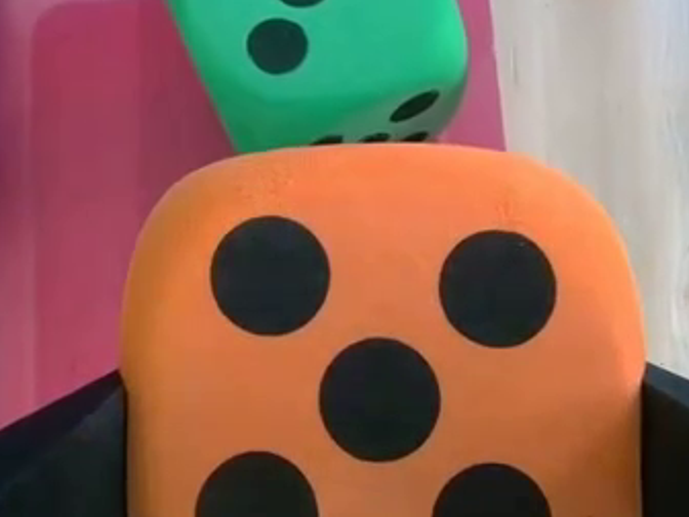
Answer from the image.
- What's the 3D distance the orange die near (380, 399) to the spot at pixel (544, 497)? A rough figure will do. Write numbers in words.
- three centimetres
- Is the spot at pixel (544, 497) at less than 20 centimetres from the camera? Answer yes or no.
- yes
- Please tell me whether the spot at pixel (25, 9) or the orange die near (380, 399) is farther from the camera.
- the spot at pixel (25, 9)
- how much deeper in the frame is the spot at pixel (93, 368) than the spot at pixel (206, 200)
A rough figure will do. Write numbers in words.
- sixteen centimetres
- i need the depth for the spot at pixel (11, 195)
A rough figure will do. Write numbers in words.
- twenty-six centimetres
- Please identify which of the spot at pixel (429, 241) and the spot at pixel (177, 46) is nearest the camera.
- the spot at pixel (429, 241)
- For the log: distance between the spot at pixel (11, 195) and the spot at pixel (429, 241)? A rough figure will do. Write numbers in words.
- twenty-two centimetres
